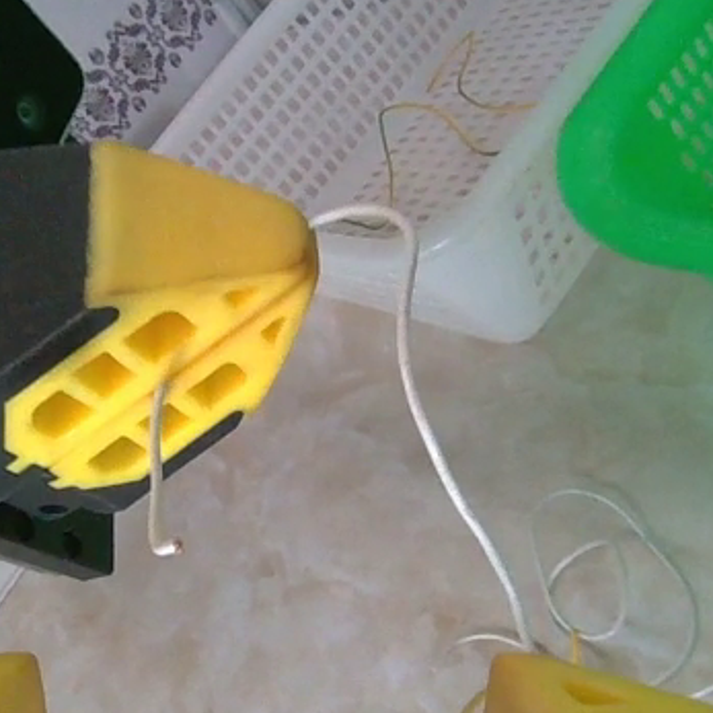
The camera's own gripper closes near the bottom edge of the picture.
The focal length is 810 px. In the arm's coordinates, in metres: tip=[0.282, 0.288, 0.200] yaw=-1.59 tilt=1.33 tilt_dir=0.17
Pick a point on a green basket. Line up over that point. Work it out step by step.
Green basket: pixel (705, 153)
Where the gripper would land: below the picture
Offset right in the picture ≈ 0.100 m
Offset up in the picture ≈ 0.217 m
Picture right, in the arm's axes = (cos(yaw), sin(yaw)) = (cos(-1.59), sin(-1.59)) = (-0.019, -1.000)
Picture up, in the arm's axes = (-sin(yaw), cos(yaw)) = (1.000, -0.019)
Move = offset right · picture right + offset up · picture up = 0.100 · (-0.019, -1.000) + 0.217 · (1.000, -0.019) = (0.215, -0.104) m
Target = tip + move = (0.282, 0.288) + (0.215, -0.104) = (0.497, 0.184) m
Length of the move = √(0.215² + (-0.104)²) = 0.239 m
Lined up before the move (within 0.02 m)? 0.239 ≥ 0.02, so no
